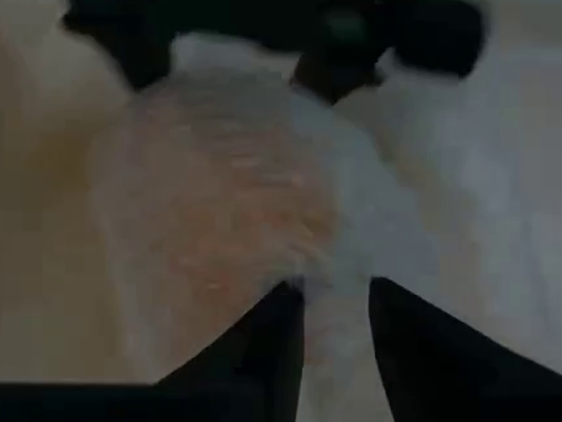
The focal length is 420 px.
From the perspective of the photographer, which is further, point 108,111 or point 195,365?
point 108,111

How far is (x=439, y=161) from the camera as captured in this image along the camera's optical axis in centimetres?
19.7

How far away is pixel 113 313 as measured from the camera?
0.175 metres

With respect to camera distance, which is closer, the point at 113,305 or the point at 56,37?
the point at 113,305

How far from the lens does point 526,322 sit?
16.8 cm

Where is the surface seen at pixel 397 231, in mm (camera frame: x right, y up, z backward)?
(51, -9, -181)

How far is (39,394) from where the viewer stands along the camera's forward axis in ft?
0.113

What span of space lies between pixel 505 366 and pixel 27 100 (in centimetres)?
24.1

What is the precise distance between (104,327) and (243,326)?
0.121 metres

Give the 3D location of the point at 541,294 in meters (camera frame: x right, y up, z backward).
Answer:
(0.110, -0.035, -0.172)

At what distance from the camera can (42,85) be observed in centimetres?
22.2

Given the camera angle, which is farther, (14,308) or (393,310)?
(14,308)

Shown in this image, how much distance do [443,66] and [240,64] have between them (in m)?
0.115

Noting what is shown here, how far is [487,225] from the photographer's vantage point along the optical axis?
7.26 inches

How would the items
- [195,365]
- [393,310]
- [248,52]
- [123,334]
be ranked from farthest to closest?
[248,52], [123,334], [393,310], [195,365]

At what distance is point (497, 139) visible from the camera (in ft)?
0.658

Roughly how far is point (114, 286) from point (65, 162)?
0.069 metres

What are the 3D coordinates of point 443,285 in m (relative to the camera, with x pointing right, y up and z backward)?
(0.069, -0.031, -0.175)

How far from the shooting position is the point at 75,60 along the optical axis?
22.8 cm

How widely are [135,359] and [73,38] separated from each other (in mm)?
177

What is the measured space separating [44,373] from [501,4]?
0.956 ft

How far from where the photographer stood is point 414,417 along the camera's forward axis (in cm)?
7.4

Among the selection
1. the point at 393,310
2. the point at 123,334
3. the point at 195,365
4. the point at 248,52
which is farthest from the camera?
the point at 248,52
